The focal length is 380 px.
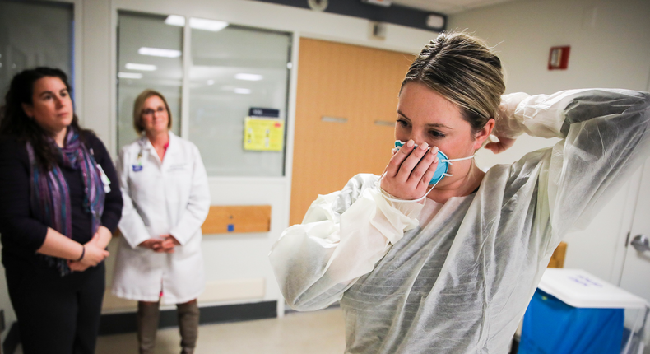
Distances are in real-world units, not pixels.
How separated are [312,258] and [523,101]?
2.24ft

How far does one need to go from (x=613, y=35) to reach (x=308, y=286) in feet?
7.91

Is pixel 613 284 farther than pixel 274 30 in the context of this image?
No

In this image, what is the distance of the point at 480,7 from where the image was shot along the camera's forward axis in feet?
10.2

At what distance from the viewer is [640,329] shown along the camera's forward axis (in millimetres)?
1957

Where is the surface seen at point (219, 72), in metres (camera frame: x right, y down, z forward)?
(-0.77, -0.75, 2.78)

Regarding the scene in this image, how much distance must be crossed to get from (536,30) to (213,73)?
229cm

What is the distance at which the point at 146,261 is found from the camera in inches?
86.3

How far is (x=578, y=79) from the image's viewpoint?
240 centimetres

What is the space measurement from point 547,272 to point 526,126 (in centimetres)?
142

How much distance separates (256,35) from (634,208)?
104 inches

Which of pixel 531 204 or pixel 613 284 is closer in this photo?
pixel 531 204

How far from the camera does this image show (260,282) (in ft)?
9.93

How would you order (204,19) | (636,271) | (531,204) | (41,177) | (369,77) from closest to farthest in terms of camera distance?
1. (531,204)
2. (41,177)
3. (636,271)
4. (204,19)
5. (369,77)

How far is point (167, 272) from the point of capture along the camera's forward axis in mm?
2248

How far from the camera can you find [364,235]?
2.89 ft

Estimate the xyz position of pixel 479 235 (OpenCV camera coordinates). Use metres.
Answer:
(0.38, 0.14, 0.94)

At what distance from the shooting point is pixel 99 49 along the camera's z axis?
2.41 m

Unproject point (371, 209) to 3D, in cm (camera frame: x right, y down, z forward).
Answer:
(11, 8, 91)

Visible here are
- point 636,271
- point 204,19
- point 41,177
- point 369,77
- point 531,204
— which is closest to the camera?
point 531,204

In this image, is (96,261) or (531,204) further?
(96,261)

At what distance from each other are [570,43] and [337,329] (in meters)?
2.58

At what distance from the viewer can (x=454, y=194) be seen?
1.04 meters
